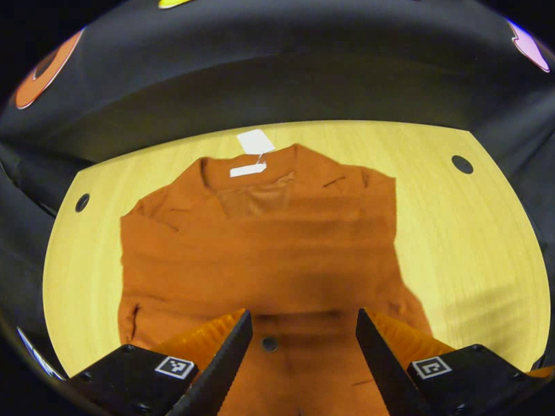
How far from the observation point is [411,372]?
0.165ft

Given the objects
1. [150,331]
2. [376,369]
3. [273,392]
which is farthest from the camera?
[150,331]

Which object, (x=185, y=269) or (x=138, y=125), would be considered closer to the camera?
(x=185, y=269)

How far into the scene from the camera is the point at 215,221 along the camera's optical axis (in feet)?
0.988

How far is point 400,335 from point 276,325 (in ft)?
0.498

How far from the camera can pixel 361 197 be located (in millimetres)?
287

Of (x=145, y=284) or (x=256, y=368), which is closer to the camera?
(x=256, y=368)

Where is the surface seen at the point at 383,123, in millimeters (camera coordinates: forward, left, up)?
(386, -211, 208)

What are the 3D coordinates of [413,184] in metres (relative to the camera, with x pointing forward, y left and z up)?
(0.294, -0.209, 0.046)

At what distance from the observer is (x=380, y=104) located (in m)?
0.341

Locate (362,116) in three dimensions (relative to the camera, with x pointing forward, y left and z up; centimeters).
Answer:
(38.1, -16.1, 21.4)

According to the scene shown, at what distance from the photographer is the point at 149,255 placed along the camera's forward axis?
283 mm

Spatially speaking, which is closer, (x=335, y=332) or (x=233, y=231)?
(x=335, y=332)

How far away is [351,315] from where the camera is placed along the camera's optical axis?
0.194 meters

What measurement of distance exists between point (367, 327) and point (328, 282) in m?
0.109

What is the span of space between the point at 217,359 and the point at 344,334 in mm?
160

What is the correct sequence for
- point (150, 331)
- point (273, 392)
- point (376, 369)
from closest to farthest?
point (376, 369)
point (273, 392)
point (150, 331)

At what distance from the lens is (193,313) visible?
0.226 metres

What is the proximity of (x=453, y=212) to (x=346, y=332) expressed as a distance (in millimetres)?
255

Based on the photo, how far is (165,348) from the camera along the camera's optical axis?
0.264 feet

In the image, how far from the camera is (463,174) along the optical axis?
0.293 metres

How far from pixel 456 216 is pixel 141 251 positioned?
489mm

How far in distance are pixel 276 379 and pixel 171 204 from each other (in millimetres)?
315
